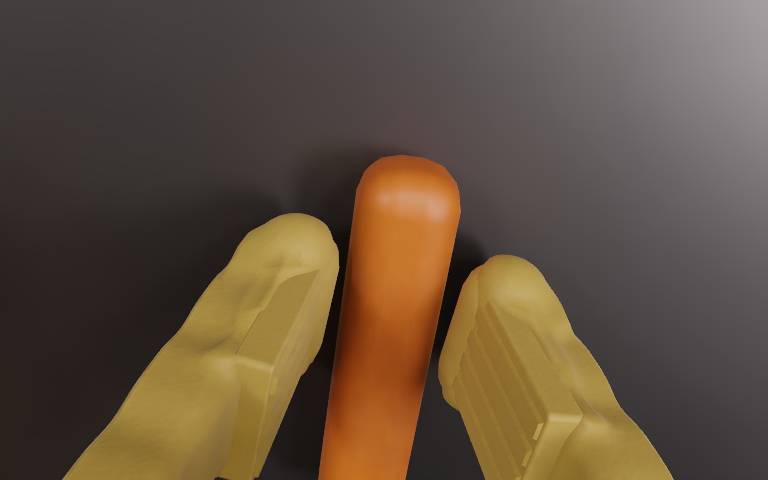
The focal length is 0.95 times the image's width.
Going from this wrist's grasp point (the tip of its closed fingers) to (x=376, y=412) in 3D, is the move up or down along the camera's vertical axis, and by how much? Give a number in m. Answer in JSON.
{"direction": "down", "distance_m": 0.020}

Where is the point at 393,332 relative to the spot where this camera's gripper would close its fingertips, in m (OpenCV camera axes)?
(0.001, 0.004, -0.007)

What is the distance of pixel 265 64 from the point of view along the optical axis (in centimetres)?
12.4

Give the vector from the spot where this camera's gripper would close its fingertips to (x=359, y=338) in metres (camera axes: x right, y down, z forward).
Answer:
(-0.005, 0.005, -0.006)

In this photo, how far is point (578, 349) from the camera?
0.386ft

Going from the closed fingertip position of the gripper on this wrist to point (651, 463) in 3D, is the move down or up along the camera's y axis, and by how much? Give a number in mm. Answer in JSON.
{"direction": "down", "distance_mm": 17}

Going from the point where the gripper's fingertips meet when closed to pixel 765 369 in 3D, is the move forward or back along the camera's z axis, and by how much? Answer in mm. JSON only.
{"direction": "forward", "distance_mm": 19}

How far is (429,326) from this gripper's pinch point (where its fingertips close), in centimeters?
0.9

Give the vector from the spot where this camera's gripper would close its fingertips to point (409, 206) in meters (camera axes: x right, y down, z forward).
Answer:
(0.003, -0.018, -0.018)

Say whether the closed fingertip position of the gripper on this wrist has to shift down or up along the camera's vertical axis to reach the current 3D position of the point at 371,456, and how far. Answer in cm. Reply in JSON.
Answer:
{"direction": "down", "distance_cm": 3.0}

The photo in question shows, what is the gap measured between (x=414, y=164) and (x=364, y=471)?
6.2 centimetres

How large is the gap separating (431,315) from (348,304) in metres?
0.015

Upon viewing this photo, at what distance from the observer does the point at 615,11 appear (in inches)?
4.75

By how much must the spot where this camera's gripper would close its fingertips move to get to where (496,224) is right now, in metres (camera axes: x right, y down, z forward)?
(0.020, -0.015, 0.003)

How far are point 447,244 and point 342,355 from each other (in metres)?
0.030

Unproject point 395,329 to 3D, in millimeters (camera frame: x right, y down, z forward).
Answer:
(2, 16, 128)

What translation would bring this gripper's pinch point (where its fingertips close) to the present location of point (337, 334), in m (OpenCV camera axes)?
(-0.010, 0.006, 0.004)

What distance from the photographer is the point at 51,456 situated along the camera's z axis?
0.539 feet

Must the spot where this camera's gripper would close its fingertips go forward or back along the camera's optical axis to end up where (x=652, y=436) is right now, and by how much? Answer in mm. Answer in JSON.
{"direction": "forward", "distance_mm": 28}

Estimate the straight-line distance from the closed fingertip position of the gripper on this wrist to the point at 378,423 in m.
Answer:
0.023
